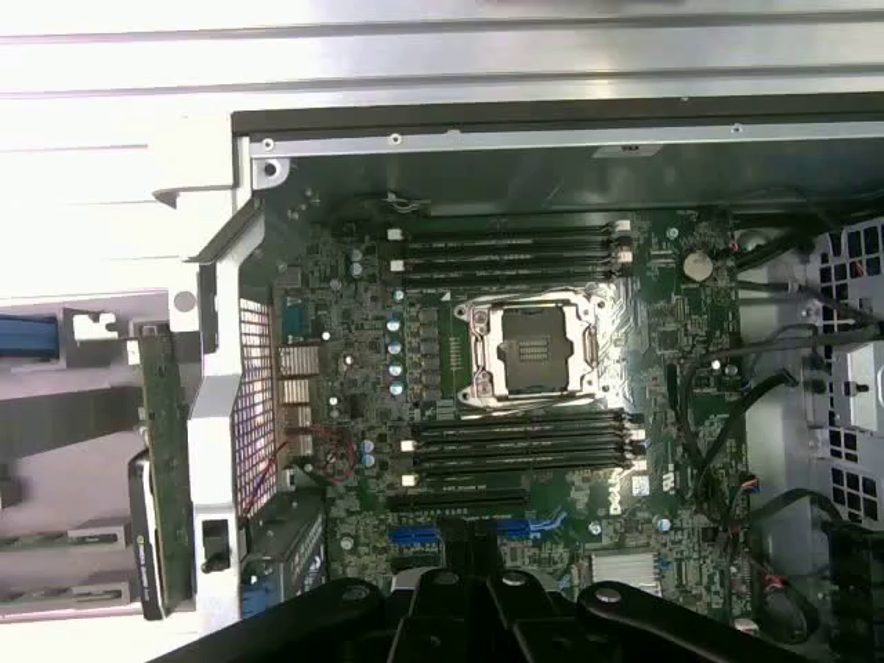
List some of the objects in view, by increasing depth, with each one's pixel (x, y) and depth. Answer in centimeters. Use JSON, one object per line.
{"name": "blue plastic part", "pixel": [256, 598], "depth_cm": 23.6}
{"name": "blue plastic part", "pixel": [553, 524], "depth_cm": 35.0}
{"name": "blue plastic part", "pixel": [294, 314], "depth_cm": 35.3}
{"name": "black power cable", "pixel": [844, 308], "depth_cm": 35.4}
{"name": "blue plastic part", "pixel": [514, 528], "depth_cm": 35.4}
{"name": "black memory slot", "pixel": [493, 497], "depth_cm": 35.9}
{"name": "green computer motherboard", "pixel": [522, 372], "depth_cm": 36.0}
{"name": "black memory slot", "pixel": [568, 444], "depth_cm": 36.1}
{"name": "black memory slot", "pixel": [602, 459], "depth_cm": 36.1}
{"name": "black memory slot", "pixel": [584, 428], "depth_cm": 36.1}
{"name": "black memory slot", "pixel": [520, 264], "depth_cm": 36.3}
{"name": "black power cable", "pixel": [776, 504], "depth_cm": 36.5}
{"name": "black power cable", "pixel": [782, 377], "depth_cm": 36.7}

